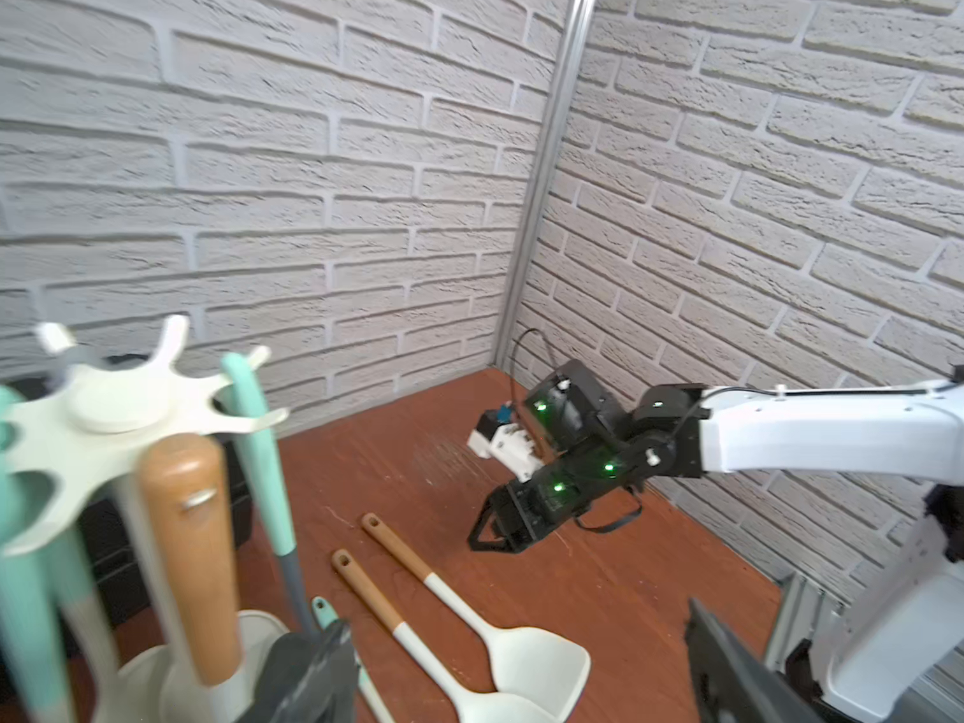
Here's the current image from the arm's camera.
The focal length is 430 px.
**Question:** Within 50 mm, is the end effector aimed at the teal handle seen at 244,395?
**Answer:** Nope.

**Question:** In gripper-forward terms, how far away is the teal handle seen at 244,395 from the tips? A rough figure will do.
**Answer:** 89 mm.

